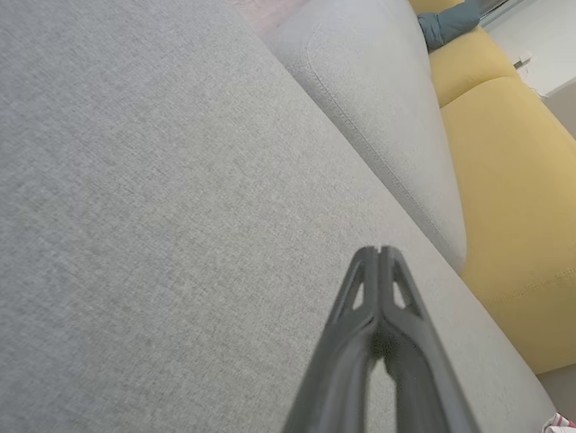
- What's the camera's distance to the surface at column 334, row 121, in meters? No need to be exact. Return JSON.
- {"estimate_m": 0.62}
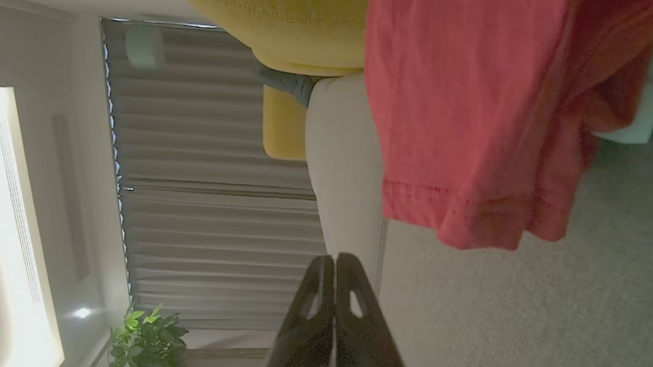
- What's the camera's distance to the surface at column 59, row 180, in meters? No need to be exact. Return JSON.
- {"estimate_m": 3.46}
